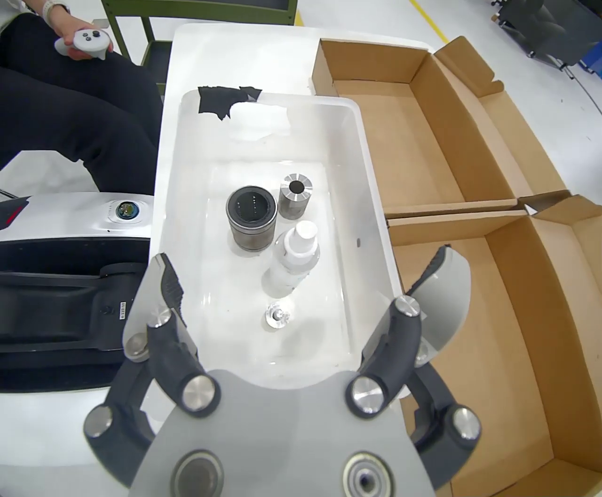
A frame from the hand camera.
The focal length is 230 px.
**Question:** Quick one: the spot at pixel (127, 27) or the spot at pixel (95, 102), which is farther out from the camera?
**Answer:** spot at pixel (127, 27)

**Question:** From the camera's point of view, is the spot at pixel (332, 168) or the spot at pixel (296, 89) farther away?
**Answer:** spot at pixel (296, 89)

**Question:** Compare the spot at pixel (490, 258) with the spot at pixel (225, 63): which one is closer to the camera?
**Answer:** spot at pixel (490, 258)

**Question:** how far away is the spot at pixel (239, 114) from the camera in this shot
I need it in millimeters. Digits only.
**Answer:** 258

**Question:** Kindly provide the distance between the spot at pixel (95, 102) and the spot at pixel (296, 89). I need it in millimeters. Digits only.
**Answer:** 415

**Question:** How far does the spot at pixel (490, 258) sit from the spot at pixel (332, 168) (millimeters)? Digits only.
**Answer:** 268

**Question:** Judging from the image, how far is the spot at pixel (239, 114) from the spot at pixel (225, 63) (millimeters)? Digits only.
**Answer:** 236

